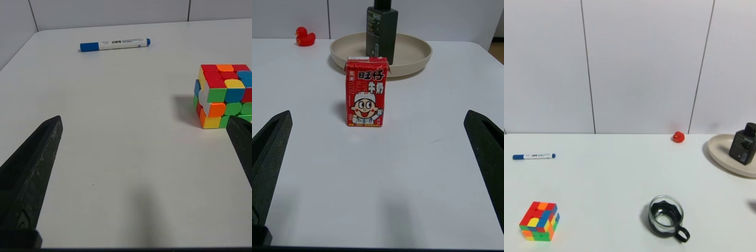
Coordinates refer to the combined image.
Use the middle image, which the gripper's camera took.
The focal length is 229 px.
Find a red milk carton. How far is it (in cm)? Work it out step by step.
Pixel: (365, 92)
Opposite edges: (365, 126), (366, 57)
Apparent size = √((366 − 365)² + (126 − 57)²) = 69 px
Actual size ≈ 9.2 cm
Distance = focal length × actual size ÷ apparent size = 229 × 9.2 ÷ 69 = 30.5 cm
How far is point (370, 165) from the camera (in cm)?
26.2
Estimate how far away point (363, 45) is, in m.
0.556
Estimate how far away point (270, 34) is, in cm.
61.8
